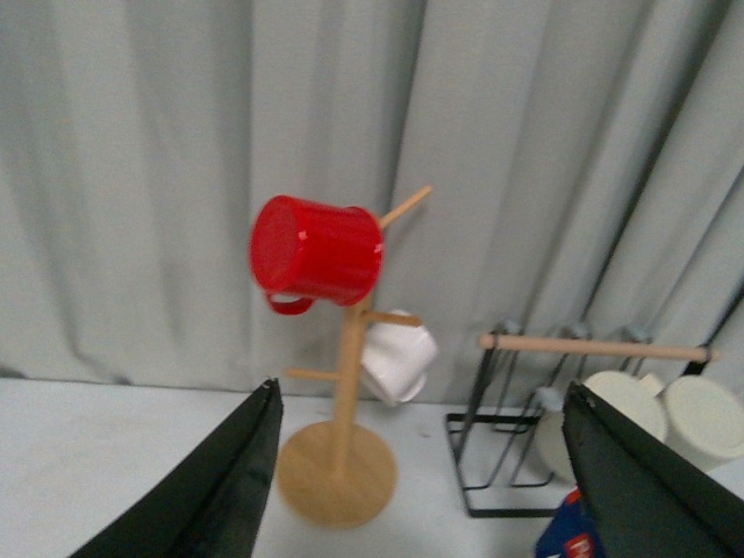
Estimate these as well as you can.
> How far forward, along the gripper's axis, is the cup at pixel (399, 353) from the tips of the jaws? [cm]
26.1 cm
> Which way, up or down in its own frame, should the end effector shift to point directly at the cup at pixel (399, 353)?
down
